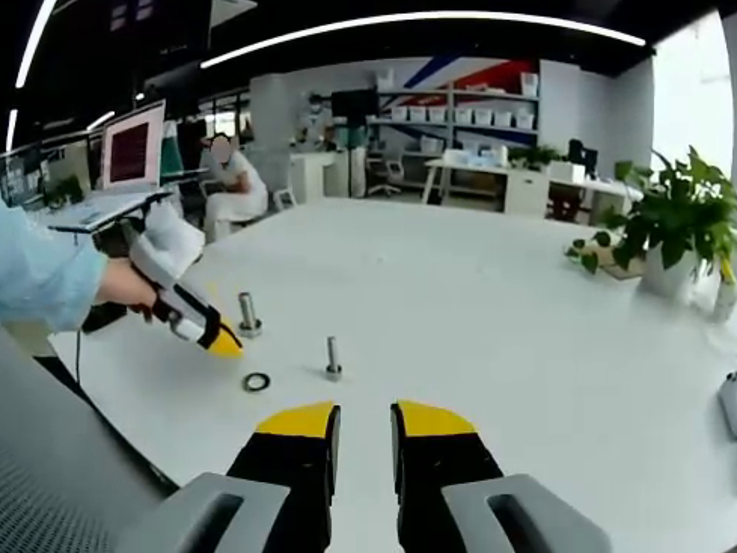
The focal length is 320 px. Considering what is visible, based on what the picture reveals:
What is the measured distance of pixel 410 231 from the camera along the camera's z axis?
91.9 centimetres

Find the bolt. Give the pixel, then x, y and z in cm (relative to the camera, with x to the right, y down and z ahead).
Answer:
[333,357], at (-4.1, 9.7, 37.3)

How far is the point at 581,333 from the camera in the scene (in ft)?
1.453

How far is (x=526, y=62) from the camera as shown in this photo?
158.53 inches

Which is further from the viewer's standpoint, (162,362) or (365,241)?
(365,241)

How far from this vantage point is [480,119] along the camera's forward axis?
4.533 metres

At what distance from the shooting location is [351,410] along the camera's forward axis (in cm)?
33.4

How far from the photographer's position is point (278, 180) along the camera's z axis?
2.696 m

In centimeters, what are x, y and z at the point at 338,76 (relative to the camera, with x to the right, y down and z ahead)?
(-54.2, -382.4, 524.2)

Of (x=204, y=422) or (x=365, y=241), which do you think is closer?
(x=204, y=422)

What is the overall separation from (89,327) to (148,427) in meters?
0.304

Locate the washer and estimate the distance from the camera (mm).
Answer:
(258, 383), 364 mm

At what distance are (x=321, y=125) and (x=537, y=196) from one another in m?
3.704

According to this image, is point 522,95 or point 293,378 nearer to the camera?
point 293,378

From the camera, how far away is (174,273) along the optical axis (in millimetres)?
287

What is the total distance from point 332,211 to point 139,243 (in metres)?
0.878

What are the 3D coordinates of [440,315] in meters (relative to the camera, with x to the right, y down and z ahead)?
(0.118, 0.064, 0.511)

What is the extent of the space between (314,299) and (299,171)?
128.32 inches

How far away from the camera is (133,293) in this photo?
0.888 ft
